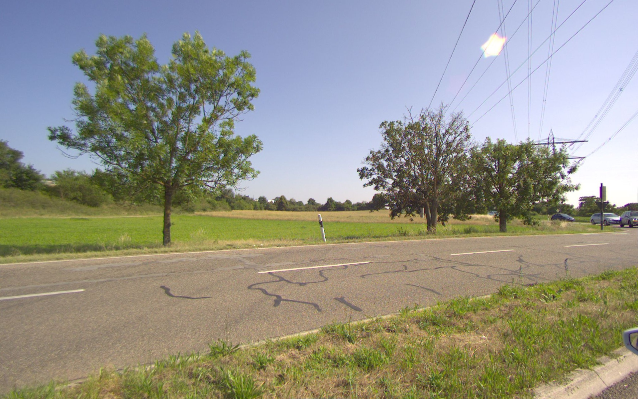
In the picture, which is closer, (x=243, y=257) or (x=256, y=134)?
(x=243, y=257)

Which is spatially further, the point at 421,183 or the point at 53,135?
the point at 421,183

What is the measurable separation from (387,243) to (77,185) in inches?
2391

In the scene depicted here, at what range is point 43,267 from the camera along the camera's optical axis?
6830mm

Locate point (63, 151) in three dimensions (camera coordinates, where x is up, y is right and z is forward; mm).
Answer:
(1476, -7862, 9969)

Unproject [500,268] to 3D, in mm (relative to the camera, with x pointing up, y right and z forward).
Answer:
(-1444, 4063, 7409)

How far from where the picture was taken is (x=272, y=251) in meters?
9.48

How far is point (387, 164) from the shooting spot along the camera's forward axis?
1854 centimetres

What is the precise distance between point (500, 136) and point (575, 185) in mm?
5413

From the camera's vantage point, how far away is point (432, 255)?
9126mm

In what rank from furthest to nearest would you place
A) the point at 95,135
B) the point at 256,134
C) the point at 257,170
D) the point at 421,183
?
the point at 421,183 > the point at 257,170 > the point at 256,134 > the point at 95,135

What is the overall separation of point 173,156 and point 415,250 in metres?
9.93

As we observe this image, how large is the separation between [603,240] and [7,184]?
67.5 m

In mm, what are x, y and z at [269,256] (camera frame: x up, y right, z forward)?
(-1354, -1349, 8454)

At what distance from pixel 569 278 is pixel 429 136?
14.7m

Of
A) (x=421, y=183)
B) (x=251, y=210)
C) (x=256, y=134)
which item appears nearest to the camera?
(x=256, y=134)

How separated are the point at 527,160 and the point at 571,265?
13.6 metres

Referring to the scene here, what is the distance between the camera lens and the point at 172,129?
13349mm

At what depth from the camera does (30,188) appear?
50195mm

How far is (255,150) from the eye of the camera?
13.2m

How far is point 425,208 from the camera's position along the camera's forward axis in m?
18.6

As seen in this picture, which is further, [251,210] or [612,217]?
[251,210]

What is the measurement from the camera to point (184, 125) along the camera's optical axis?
11593 millimetres
